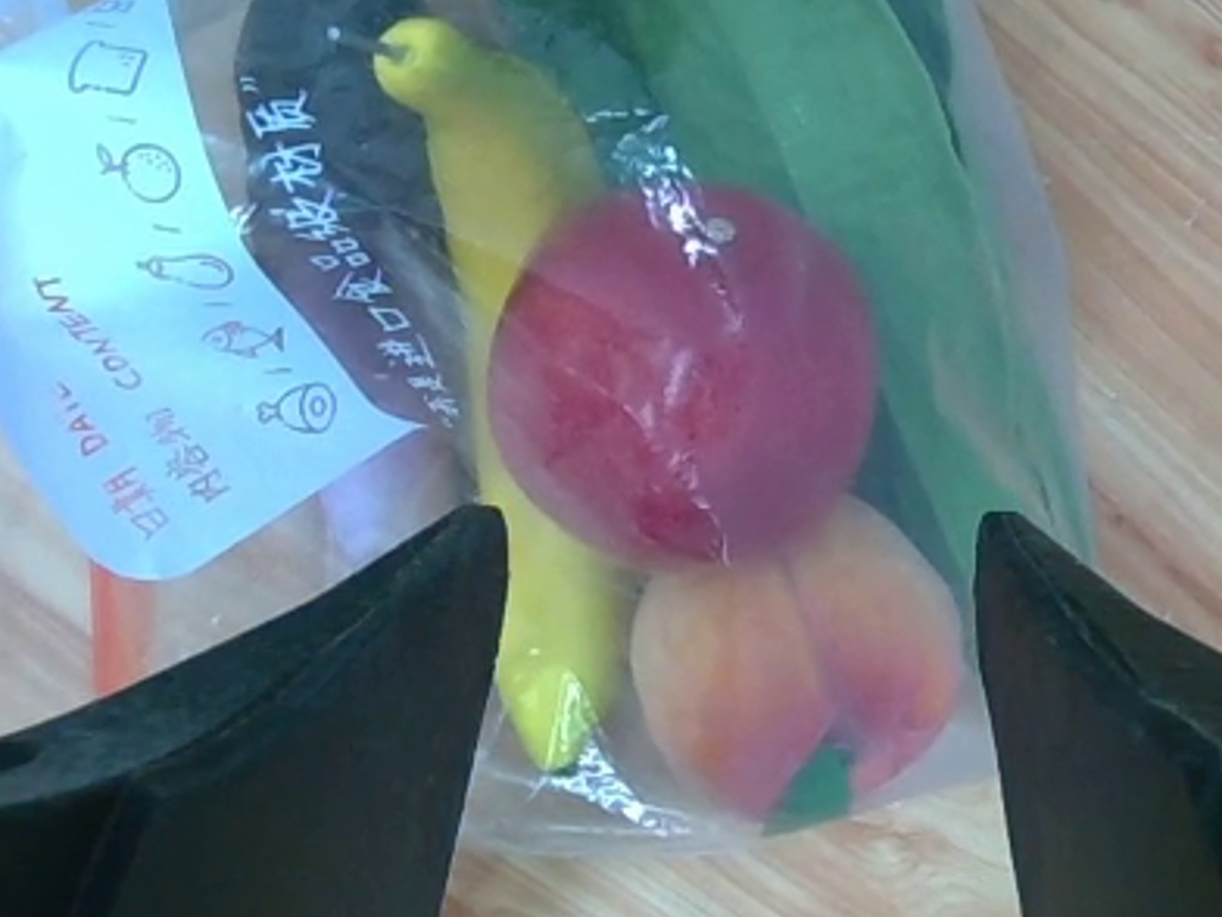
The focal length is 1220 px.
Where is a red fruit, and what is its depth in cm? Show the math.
Pixel: (684, 360)
Opposite edges: (490, 374), (877, 374)
Apparent span = 877 - 490 = 387 px
Physical span ≈ 7.1 cm
Distance = focal length × physical span / apparent span = 1220 × 7.1 / 387 = 22.4 cm
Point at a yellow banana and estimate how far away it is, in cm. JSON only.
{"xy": [509, 148], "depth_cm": 22.9}
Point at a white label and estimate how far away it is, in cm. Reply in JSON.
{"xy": [38, 204], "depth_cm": 18.0}
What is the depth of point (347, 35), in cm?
20.3
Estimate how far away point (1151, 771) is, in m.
0.079
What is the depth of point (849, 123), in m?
0.244
